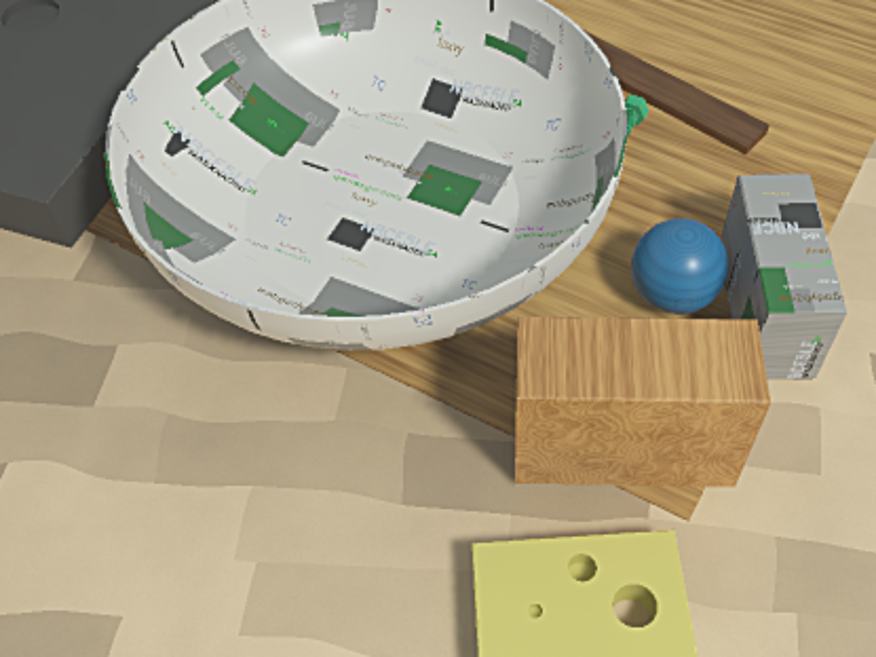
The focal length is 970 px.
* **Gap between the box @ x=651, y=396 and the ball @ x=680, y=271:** 4 centimeters
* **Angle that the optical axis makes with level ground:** 54 degrees
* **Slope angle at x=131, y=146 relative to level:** 75 degrees
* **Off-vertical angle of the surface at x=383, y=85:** 62 degrees
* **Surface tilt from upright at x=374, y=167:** 90 degrees
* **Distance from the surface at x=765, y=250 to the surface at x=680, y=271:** 3 centimeters
